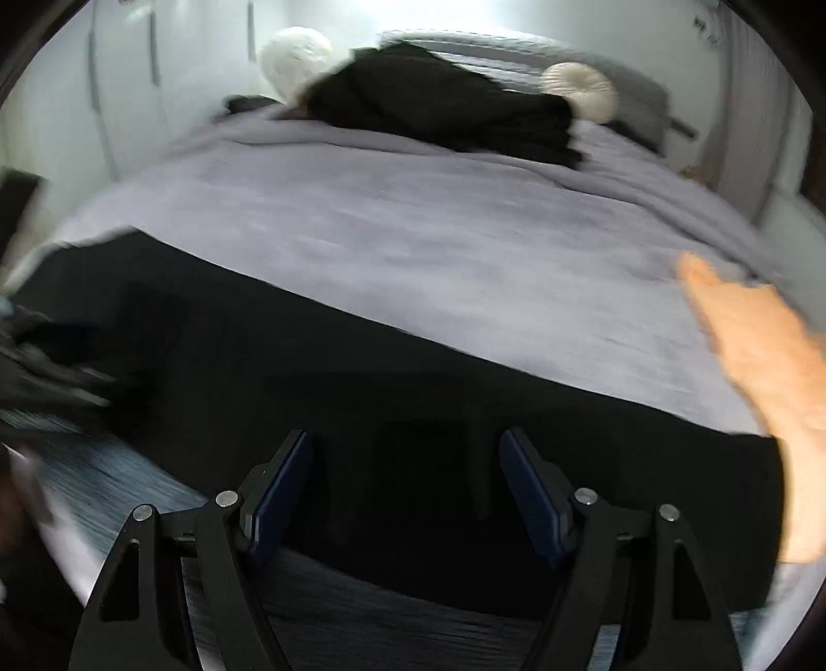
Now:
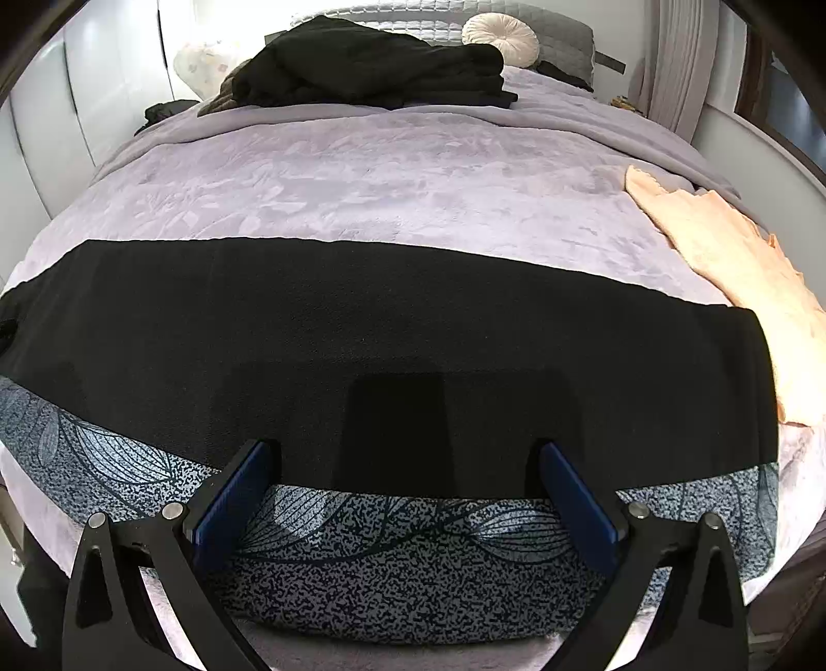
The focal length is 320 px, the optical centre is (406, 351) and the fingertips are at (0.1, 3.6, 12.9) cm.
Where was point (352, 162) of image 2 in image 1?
[405, 206]
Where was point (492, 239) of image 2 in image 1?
[527, 328]
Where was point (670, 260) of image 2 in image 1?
[706, 369]
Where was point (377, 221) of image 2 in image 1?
[413, 285]
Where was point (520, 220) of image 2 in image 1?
[562, 305]
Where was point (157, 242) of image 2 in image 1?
[193, 252]
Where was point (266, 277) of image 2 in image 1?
[284, 331]
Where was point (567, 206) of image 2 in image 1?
[614, 292]
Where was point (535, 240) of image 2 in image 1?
[571, 333]
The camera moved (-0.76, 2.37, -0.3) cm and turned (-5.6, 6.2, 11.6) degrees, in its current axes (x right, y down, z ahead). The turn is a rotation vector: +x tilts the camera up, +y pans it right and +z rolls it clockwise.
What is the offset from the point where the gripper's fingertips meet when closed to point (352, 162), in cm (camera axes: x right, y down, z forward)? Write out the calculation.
Same point in image 1: (405, 206)
Lens distortion: too large to triangulate
Depth by eye ≈ 24.4 cm
Right of the camera ≈ -4.8 cm
Down from the camera ≈ -16.8 cm
From the fingertips = (right, down, depth) - fingertips = (-4.8, -16.8, 24.4) - (0.1, 3.6, 12.9) = (-4.9, -20.4, 11.5) cm
Between the fingers? no
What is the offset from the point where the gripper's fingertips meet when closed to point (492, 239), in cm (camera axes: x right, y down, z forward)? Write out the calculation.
Same point in image 1: (527, 328)
Lens distortion: too large to triangulate
Depth by eye ≈ 17.3 cm
Right of the camera ≈ 5.0 cm
Down from the camera ≈ -6.5 cm
From the fingertips = (right, down, depth) - fingertips = (5.0, -6.5, 17.3) - (0.1, 3.6, 12.9) = (4.9, -10.1, 4.4) cm
Between the fingers? no
